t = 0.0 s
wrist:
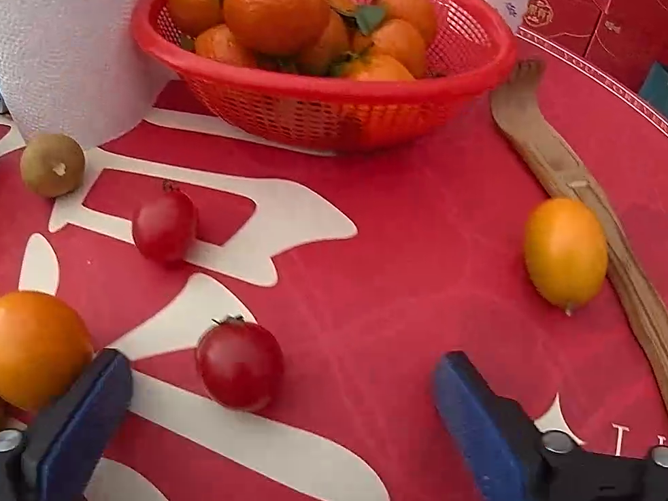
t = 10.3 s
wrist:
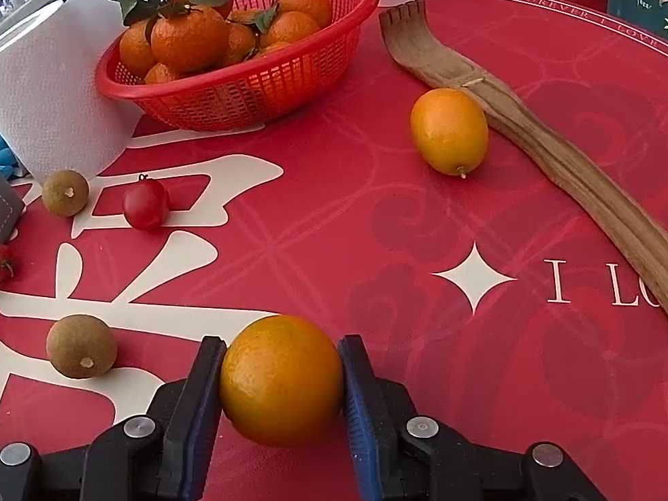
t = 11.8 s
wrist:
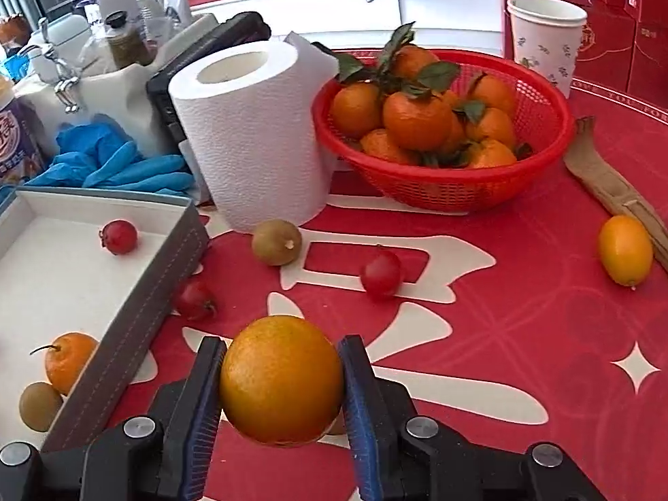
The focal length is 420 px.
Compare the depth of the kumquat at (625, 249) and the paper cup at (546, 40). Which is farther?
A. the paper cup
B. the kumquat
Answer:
A. the paper cup
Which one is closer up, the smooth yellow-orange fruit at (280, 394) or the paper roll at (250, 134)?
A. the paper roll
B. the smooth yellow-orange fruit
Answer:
B. the smooth yellow-orange fruit
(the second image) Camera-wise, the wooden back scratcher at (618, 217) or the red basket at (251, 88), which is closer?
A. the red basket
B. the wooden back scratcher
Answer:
B. the wooden back scratcher
